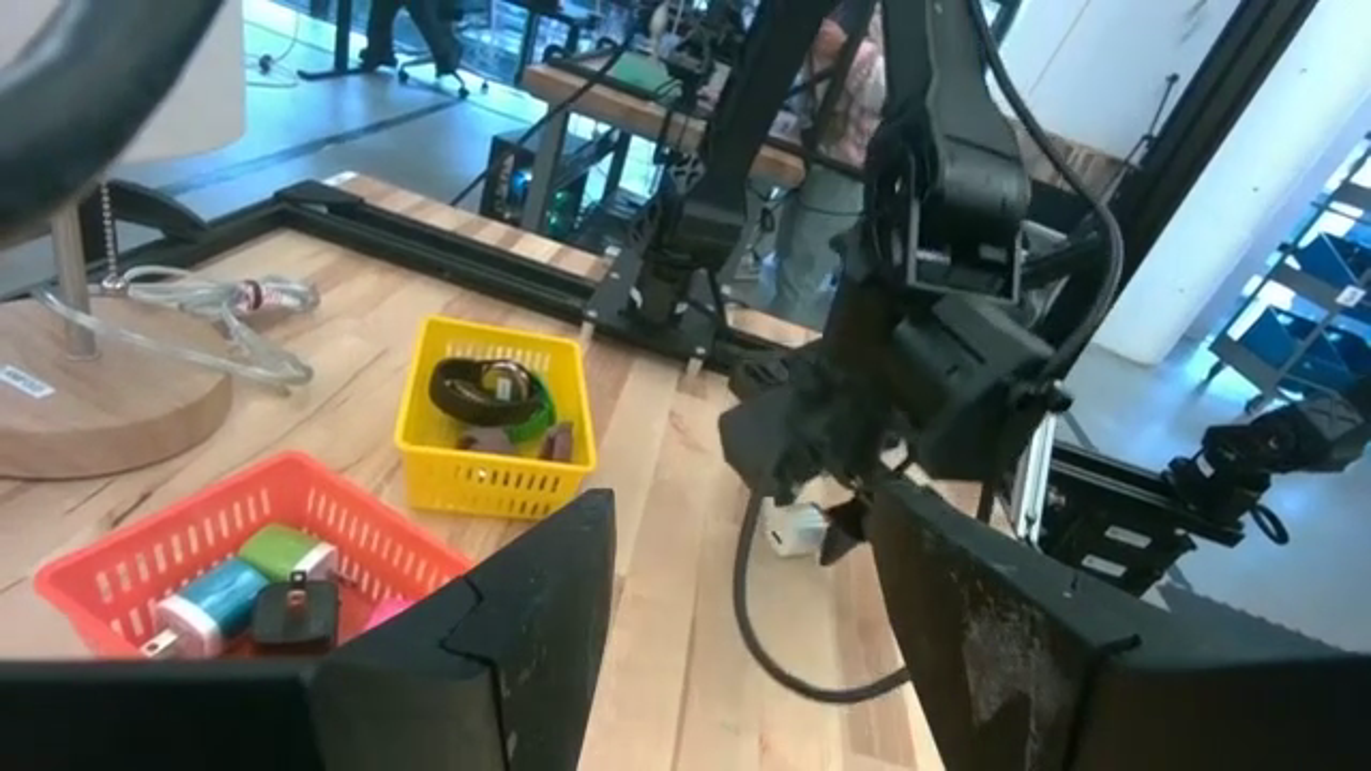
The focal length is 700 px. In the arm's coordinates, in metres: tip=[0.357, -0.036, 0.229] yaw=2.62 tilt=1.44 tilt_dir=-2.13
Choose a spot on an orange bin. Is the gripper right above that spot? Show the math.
Orange bin: pixel (108, 581)
Spot straight below the gripper: below the image
Error right in the image ~ -0.193 m
Error up in the image ~ 0.119 m
Image right, in the arm's axes = (cos(yaw), sin(yaw)) = (cos(2.62), sin(2.62)) = (-0.867, 0.498)
Image up, in the arm's axes = (-sin(yaw), cos(yaw)) = (-0.498, -0.867)
Move = error right * image right + error up * image up = -0.193 * (-0.867, 0.498) + 0.119 * (-0.498, -0.867) = (0.108, -0.199) m
Target = tip + move = (0.357, -0.036) + (0.108, -0.199) = (0.465, -0.235) m
Distance to move = sqrt(0.108**2 + (-0.199)**2) = 0.226 m
Lined up (within 0.02 m)? 0.226 >= 0.02, so no
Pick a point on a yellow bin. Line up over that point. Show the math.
Yellow bin: pixel (463, 482)
Spot straight below the gripper: below the image
Error right in the image ~ -0.085 m
Error up in the image ~ 0.244 m
Image right, in the arm's axes = (cos(yaw), sin(yaw)) = (cos(2.62), sin(2.62)) = (-0.867, 0.498)
Image up, in the arm's axes = (-sin(yaw), cos(yaw)) = (-0.498, -0.867)
Move = error right * image right + error up * image up = -0.085 * (-0.867, 0.498) + 0.244 * (-0.498, -0.867) = (-0.048, -0.254) m
Target = tip + move = (0.357, -0.036) + (-0.048, -0.254) = (0.309, -0.290) m
Distance to move = sqrt((-0.048)**2 + (-0.254)**2) = 0.258 m
Lined up before the move (within 0.02 m)? 0.258 >= 0.02, so no
